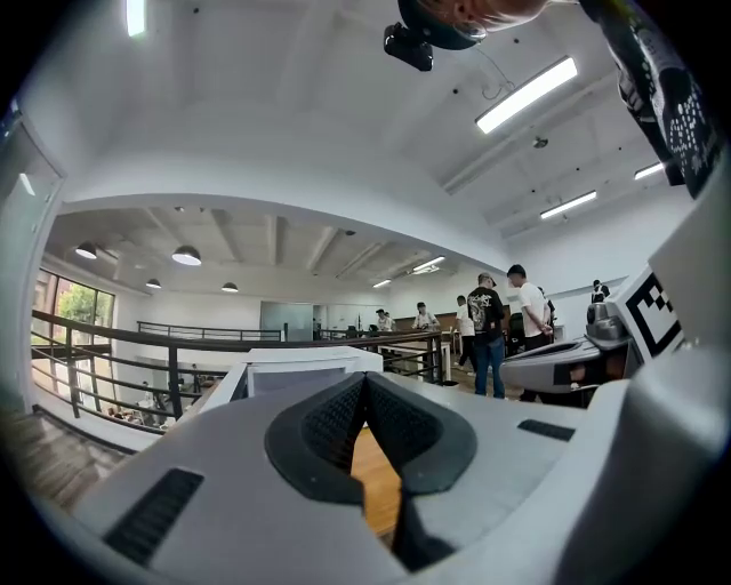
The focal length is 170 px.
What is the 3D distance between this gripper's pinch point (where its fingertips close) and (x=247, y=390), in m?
0.45

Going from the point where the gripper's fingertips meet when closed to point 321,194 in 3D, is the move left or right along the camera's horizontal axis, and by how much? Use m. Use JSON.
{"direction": "left", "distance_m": 0.427}

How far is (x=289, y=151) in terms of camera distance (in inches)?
57.39

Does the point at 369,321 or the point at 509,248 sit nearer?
the point at 509,248

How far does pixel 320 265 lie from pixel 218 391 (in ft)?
17.86

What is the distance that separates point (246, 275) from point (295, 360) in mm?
5451

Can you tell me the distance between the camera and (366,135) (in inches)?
76.39

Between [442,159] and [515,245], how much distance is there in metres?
3.22

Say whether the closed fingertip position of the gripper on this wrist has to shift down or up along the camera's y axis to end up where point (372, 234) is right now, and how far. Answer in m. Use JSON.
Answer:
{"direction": "up", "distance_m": 0.702}

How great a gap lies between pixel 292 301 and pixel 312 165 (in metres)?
4.35

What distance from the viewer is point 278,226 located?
12.027 ft

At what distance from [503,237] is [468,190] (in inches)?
79.63

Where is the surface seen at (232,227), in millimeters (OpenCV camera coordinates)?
(-3102, -1498, 3352)

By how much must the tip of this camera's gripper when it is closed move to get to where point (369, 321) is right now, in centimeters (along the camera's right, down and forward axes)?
(16.3, 92.6, 539.2)

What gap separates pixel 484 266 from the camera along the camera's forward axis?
3011mm

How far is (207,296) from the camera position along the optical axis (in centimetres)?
403.4

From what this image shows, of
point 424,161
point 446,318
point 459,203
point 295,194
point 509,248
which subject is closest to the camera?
point 295,194

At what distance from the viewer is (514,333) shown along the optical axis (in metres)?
3.50

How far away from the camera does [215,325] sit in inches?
158.45

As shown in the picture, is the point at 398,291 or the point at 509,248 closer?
the point at 509,248

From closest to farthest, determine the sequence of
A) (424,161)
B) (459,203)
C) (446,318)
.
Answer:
(424,161) < (459,203) < (446,318)

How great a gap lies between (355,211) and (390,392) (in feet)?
6.01

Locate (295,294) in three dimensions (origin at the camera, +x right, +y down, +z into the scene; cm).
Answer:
(-219.4, 9.0, 527.1)

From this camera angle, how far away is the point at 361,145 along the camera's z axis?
6.378ft

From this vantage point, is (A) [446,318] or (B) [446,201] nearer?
(B) [446,201]

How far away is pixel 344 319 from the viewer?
5.48 metres

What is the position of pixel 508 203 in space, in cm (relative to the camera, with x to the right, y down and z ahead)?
(313.6, -190.0, 285.1)
